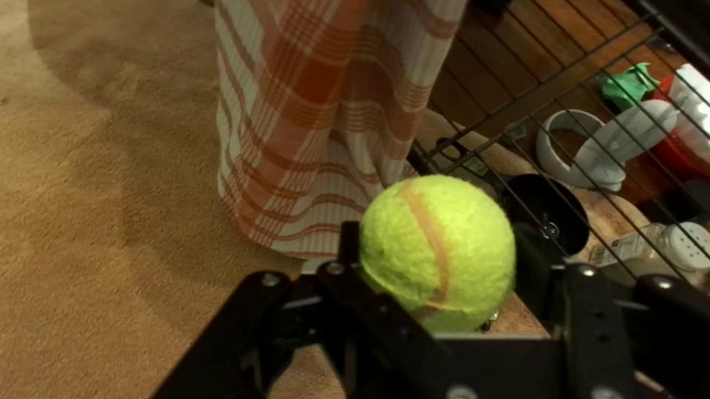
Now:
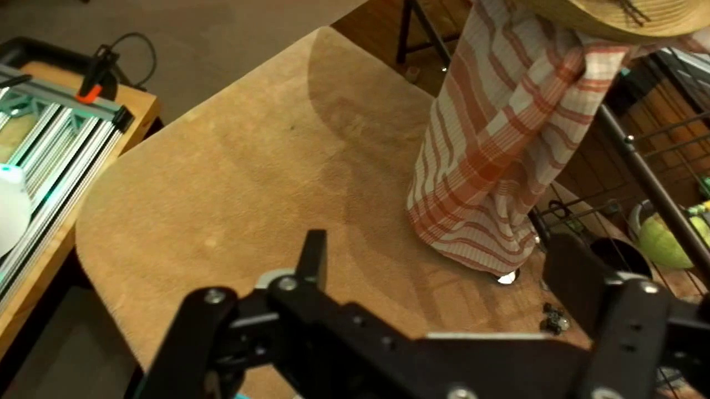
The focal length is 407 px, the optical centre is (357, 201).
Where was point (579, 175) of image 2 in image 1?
[465, 101]
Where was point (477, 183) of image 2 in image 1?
[301, 113]
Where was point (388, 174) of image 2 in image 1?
[190, 149]
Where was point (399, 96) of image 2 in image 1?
[192, 27]
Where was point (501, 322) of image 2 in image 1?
hidden
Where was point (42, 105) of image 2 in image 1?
out of view
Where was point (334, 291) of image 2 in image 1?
[119, 370]
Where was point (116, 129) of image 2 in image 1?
out of view
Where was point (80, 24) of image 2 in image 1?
out of view
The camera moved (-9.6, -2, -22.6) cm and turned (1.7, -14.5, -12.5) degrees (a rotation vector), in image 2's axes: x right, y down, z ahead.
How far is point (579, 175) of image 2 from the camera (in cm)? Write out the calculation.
In image 1: (465, 101)
Lens distortion: small
With the camera's turn undone = (465, 101) rotated by (-1.7, 14.5, 12.5) degrees = (605, 143)
Shift in y = 143 - 175 = -32 px
Pixels from centre = 143 - 201 = -58 px
Depth = (focal length * move down - pixels from centre * move ahead) / shift = (407 * (-2) - (-58) * (-22.6)) / (-32) = (-814 - 1310.8) / (-32) = -2124.8 / (-32) = 66.4 cm
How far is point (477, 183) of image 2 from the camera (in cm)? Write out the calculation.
In image 1: (301, 113)
Lens distortion: small
With the camera's turn undone = (301, 113) rotated by (-1.7, 14.5, 12.5) degrees = (423, 127)
Shift in y = 127 - 183 = -56 px
Pixels from centre = 127 - 201 = -74 px
Depth = (focal length * move down - pixels from centre * move ahead) / shift = (407 * (-2) - (-74) * (-22.6)) / (-56) = (-814 - 1672.4) / (-56) = -2486.4 / (-56) = 44.4 cm
